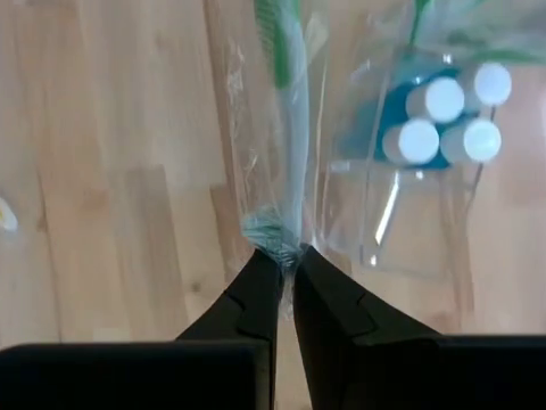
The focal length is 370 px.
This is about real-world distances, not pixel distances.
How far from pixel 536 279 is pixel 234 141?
0.277 meters

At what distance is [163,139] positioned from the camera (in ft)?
0.870

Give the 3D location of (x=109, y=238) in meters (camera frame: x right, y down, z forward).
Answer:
(-0.119, 0.024, 0.263)

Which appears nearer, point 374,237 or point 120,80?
point 120,80

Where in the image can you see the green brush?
[286,103]

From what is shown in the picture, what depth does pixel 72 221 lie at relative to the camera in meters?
0.258

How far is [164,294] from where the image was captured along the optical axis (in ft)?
0.893

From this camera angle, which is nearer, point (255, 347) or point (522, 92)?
point (255, 347)

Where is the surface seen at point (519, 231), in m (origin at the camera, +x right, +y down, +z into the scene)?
(0.204, 0.022, 0.315)

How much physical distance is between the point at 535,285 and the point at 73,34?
1.353 feet

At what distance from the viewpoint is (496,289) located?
31.5 centimetres

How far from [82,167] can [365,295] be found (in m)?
0.242

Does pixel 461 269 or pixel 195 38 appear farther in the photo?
pixel 461 269

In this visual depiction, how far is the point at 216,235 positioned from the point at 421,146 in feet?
0.503

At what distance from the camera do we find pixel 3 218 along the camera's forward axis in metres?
0.250

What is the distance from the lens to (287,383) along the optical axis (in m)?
0.290

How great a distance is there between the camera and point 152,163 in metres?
0.265

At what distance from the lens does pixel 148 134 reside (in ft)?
0.864
